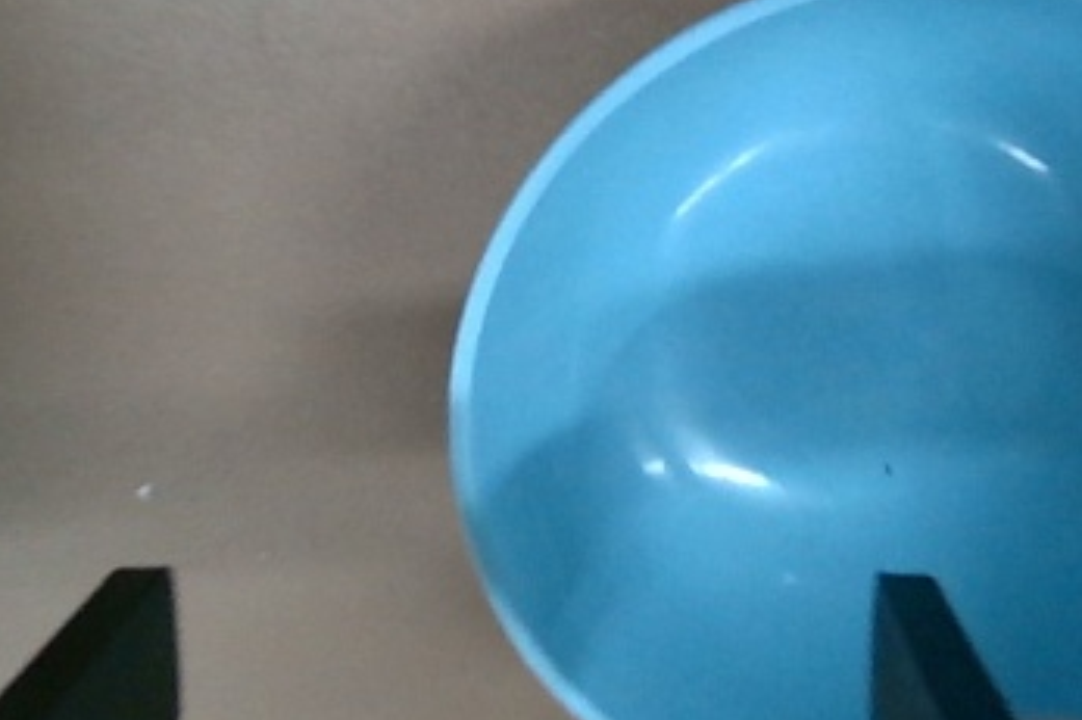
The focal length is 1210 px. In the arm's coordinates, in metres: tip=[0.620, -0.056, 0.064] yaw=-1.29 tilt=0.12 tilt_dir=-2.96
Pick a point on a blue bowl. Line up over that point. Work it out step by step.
Blue bowl: at (968, 272)
Where the gripper would land: (535, 549)
Error right in the image ≈ 0.075 m
Error up in the image ≈ 0.034 m
Image right, in the arm's axes = (cos(yaw), sin(yaw)) = (cos(-1.29), sin(-1.29)) = (0.277, -0.961)
Image up, in the arm's axes = (-sin(yaw), cos(yaw)) = (0.961, 0.277)
Move = error right * image right + error up * image up = 0.075 * (0.277, -0.961) + 0.034 * (0.961, 0.277) = (0.053, -0.063) m
Goal = tip + move = (0.620, -0.056) + (0.053, -0.063) = (0.673, -0.119) m
Distance to move = sqrt(0.053^2 + (-0.063)^2) = 0.082 m
Lined up to begin with (within 0.02 m)? 0.082 >= 0.02, so no
